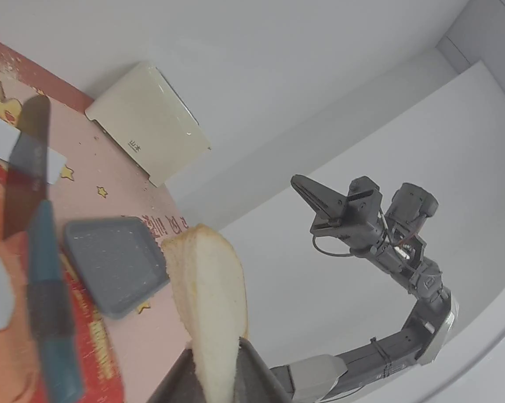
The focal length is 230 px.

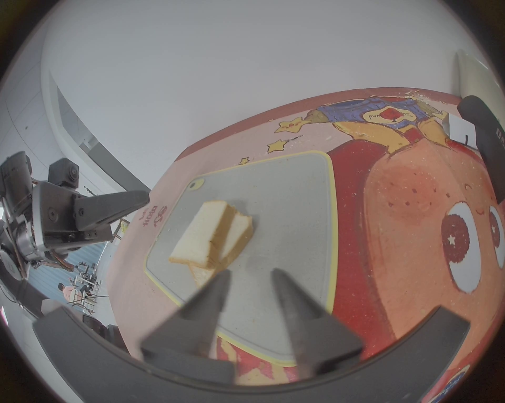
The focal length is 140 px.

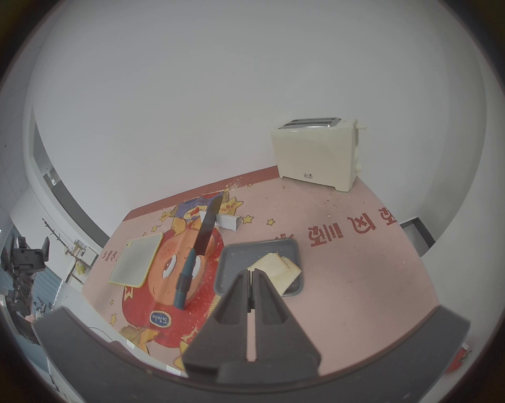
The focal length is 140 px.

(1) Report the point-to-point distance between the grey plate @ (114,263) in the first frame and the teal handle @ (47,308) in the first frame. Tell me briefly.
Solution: Around 13.1 cm.
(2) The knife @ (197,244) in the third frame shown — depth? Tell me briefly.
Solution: 27.1 cm from the camera.
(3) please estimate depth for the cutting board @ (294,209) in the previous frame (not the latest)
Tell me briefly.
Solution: Roughly 11.9 cm.
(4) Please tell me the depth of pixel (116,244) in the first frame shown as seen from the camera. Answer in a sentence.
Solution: That's 23.1 cm.
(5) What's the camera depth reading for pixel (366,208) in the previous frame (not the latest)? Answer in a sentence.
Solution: The camera is 9.0 cm from pixel (366,208) in the previous frame (not the latest).
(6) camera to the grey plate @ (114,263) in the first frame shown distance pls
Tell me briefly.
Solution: Maybe 21.0 cm.
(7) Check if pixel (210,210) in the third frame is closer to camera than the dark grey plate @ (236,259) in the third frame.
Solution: No.
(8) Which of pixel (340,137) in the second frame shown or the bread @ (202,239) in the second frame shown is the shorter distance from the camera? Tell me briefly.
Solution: Should be the bread @ (202,239) in the second frame shown.
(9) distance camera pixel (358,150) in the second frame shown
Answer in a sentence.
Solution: The depth is 12.5 cm.
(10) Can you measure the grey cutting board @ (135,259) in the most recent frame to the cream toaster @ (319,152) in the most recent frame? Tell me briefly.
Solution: Around 64.5 cm, point to point.
